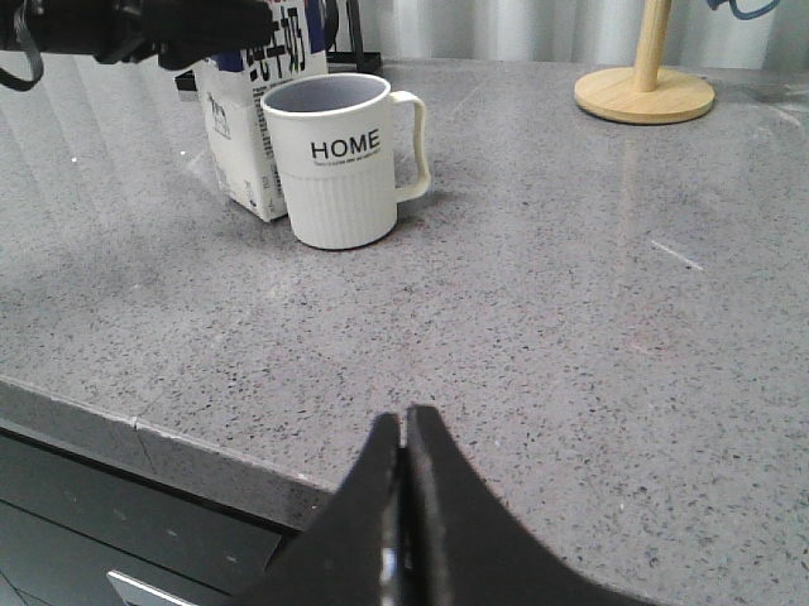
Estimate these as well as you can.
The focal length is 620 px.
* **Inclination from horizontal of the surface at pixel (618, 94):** 1°
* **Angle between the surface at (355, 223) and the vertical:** 5°
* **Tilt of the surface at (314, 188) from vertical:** 4°
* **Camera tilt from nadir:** 54°
